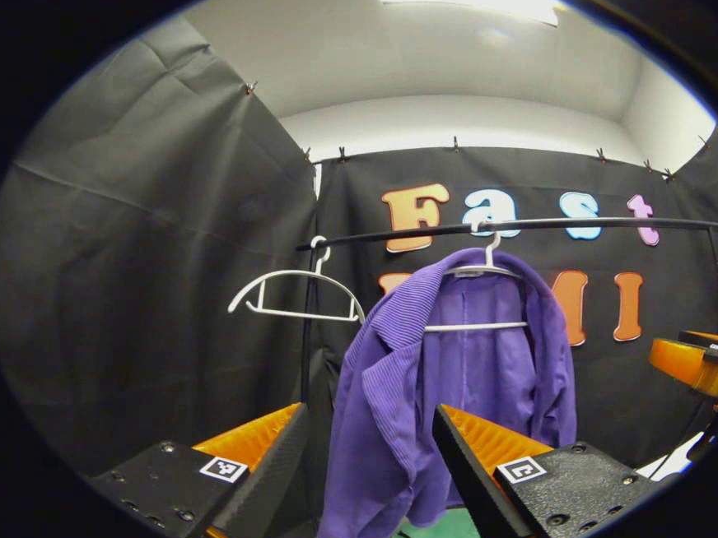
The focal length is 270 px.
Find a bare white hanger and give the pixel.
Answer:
[299,295]

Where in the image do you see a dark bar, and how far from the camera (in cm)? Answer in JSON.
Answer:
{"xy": [508, 226], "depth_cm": 37.9}

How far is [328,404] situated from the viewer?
38.79 inches

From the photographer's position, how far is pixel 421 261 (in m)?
1.005

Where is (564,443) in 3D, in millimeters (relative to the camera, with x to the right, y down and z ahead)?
(386, 375, 269)

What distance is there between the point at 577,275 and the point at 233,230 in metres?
1.183

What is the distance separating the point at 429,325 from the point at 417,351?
0.084 m

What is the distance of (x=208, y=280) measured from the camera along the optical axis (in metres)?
0.568

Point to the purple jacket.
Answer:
(417,394)

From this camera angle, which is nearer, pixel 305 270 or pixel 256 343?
pixel 256 343

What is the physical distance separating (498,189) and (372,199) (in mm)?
567

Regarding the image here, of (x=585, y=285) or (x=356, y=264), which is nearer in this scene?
(x=585, y=285)

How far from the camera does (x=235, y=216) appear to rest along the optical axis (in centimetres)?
68.1

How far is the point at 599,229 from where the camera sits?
754mm

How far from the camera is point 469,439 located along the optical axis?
91 millimetres

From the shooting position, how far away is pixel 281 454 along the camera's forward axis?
85 mm

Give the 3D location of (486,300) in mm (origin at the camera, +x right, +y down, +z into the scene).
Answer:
(202, 56, 381)

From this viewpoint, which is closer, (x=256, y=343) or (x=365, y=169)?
(x=256, y=343)

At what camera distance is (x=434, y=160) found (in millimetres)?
1114

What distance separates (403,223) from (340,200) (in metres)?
0.351
